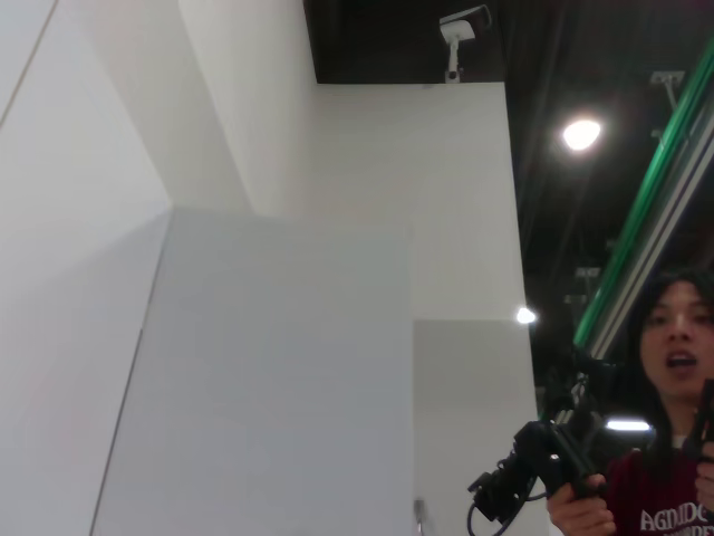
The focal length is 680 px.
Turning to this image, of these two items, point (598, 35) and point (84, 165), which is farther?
point (598, 35)

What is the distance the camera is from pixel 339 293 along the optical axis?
1003 millimetres

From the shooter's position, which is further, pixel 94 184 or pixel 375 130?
pixel 375 130

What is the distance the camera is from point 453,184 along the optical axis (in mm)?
2389

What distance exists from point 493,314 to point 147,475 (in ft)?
4.659

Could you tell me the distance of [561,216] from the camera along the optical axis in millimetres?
4572

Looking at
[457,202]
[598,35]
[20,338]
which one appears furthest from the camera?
[598,35]

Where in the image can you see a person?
(669, 470)

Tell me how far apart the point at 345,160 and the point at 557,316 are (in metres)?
3.444

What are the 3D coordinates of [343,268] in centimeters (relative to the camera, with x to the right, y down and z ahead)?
(-1.0, -0.4, 102.7)

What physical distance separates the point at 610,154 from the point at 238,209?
10.531ft

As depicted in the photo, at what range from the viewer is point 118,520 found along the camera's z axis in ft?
2.785

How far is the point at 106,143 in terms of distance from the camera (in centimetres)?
86.5

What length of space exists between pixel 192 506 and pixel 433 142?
1883 mm

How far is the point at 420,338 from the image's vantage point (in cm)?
207.5

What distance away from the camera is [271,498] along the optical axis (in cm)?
85.7

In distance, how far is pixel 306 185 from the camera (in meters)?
2.398

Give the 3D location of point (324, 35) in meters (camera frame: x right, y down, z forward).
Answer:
(-0.096, -0.889, 2.574)
